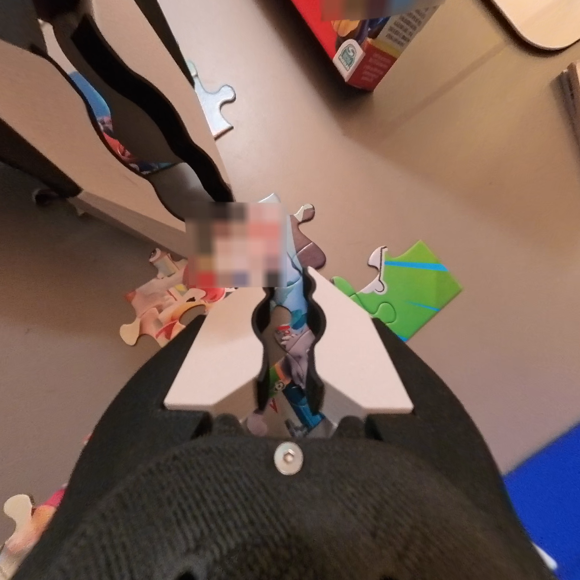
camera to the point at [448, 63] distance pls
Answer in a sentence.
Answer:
The photo places the point at [448, 63] at a depth of 7.1 inches.
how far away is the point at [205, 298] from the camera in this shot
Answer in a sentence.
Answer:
The depth of the point at [205, 298] is 6.1 inches.
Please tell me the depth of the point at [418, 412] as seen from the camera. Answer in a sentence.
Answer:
Seen from the camera, the point at [418, 412] lies at a depth of 2.5 inches.
